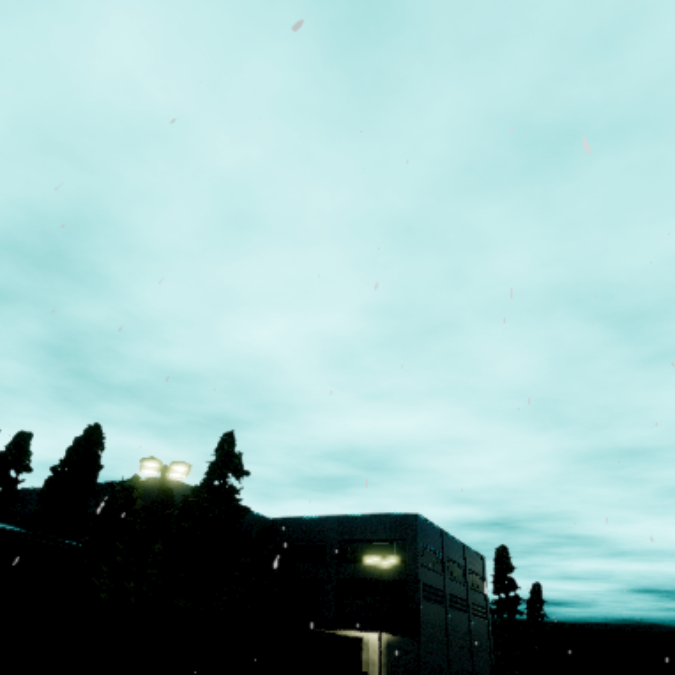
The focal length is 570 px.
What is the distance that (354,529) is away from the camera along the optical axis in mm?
56292

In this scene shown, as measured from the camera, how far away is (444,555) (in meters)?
59.4

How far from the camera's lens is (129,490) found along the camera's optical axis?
138 ft

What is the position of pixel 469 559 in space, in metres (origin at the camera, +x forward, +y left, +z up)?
(67.94, -14.75, -25.62)

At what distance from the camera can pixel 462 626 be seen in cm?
6097

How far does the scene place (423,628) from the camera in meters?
51.2

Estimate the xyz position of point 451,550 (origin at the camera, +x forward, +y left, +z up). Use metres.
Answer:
(62.54, -11.75, -22.73)

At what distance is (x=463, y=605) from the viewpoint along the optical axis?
62876mm

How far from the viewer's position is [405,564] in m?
52.7

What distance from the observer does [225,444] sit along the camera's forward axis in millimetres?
34596

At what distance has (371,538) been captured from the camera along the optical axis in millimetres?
55152
